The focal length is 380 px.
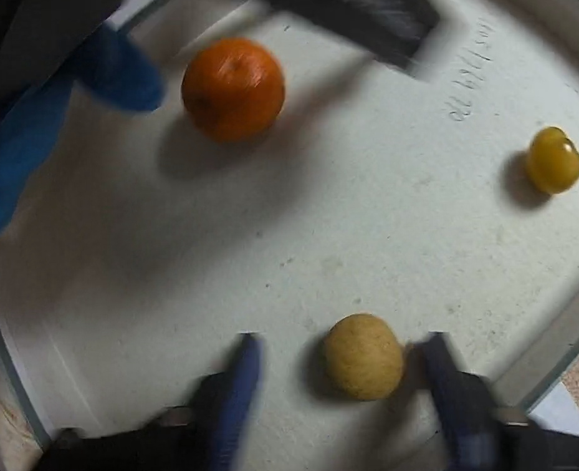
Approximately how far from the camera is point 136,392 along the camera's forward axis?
0.126 m

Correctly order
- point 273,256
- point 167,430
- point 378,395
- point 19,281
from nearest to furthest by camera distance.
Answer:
1. point 167,430
2. point 378,395
3. point 273,256
4. point 19,281

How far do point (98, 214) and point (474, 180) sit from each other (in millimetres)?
144

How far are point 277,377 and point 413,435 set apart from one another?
4.8 cm

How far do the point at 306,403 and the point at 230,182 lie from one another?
7.9cm

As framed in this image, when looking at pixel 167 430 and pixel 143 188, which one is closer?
pixel 167 430

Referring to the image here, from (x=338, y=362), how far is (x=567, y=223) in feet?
0.308

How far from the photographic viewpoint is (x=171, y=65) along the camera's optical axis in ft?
0.515

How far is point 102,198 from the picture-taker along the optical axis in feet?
0.480

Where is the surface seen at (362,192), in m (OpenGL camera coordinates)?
(0.024, 0.014, -0.125)

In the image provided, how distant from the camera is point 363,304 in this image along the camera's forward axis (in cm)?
11.8

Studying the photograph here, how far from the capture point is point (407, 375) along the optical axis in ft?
0.365

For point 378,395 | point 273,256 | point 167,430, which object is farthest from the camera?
point 273,256

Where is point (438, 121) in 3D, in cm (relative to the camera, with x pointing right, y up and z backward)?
(5.2, 4.1, -12.6)

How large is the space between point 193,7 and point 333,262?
14.0cm

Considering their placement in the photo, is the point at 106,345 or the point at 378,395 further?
the point at 106,345

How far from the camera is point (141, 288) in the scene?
13.4cm

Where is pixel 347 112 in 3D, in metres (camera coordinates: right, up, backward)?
(0.020, 0.044, -0.132)

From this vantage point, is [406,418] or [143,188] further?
[143,188]

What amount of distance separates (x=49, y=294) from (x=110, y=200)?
51mm

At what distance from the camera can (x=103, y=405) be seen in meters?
0.128

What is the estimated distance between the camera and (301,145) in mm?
133

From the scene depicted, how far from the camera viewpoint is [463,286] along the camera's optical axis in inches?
4.46
